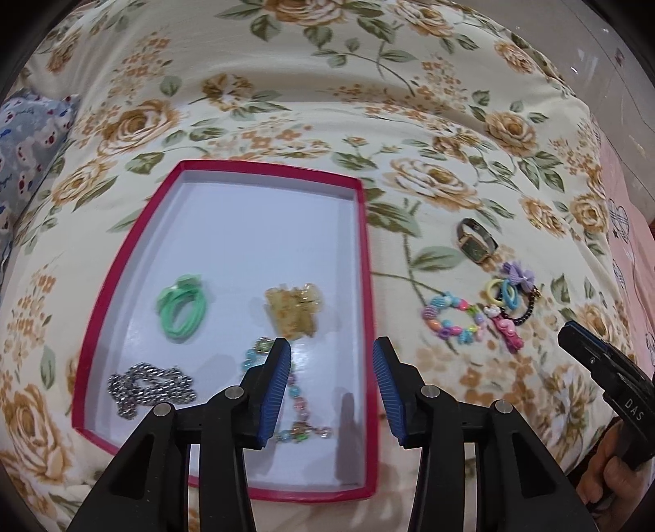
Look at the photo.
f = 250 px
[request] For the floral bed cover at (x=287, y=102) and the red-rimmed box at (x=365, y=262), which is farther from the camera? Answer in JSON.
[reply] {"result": "floral bed cover"}
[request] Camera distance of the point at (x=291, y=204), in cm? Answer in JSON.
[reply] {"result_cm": 26.0}
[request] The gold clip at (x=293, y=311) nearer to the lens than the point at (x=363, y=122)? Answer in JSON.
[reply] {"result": true}
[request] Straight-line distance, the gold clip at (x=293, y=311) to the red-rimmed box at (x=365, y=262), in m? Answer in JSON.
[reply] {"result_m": 0.074}
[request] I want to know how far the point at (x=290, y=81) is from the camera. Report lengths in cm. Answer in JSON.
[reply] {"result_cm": 36.8}
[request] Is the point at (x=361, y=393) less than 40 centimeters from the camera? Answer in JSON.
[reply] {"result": true}
